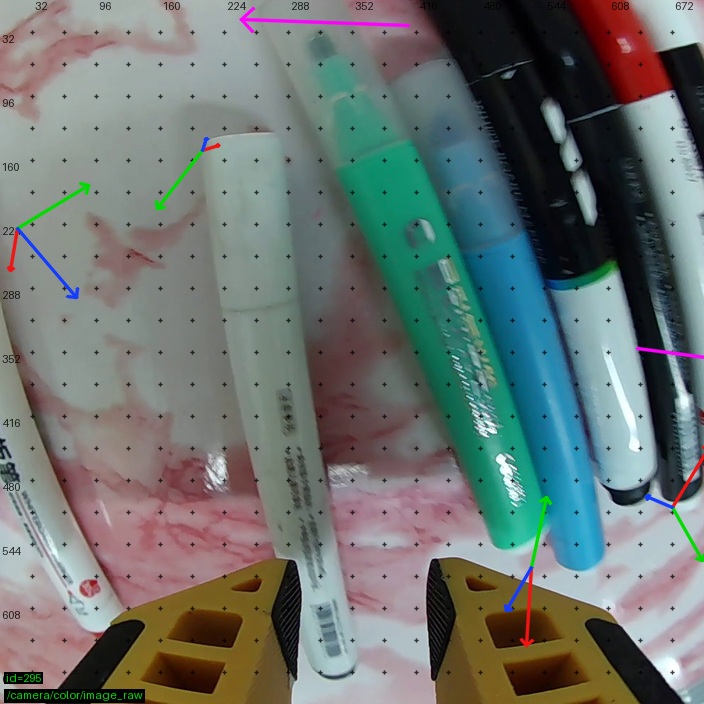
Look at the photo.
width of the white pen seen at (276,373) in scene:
0.6 inches
